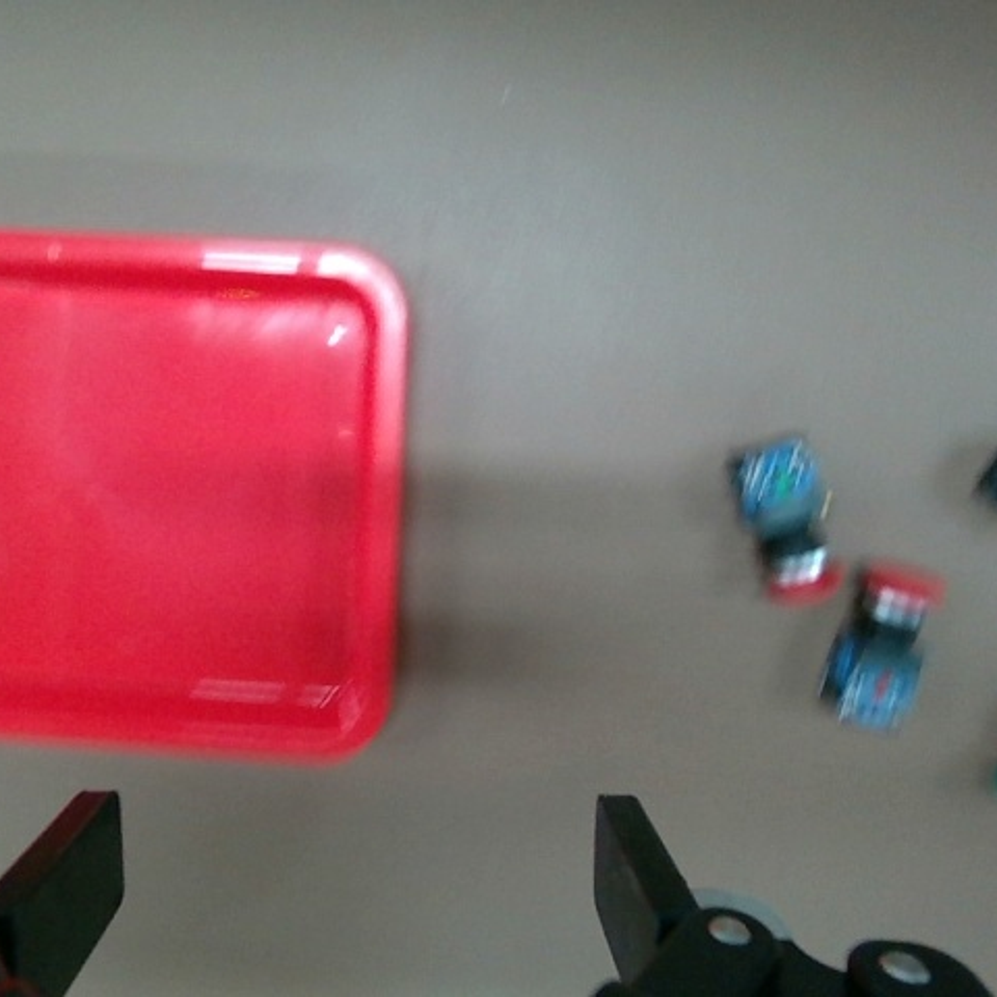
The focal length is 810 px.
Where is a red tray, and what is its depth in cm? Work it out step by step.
Location: (79, 476)
Endpoints: (56, 737), (78, 235)
Span in pixels = √((78 - 56)² + (737 - 235)²) = 502 px
Real span ≈ 26.3 cm
Depth = focal length · real span / span in pixels = 810 · 26.3 / 502 = 42.4 cm
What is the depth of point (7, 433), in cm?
43.5
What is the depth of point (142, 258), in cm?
39.1
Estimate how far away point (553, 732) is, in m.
0.454
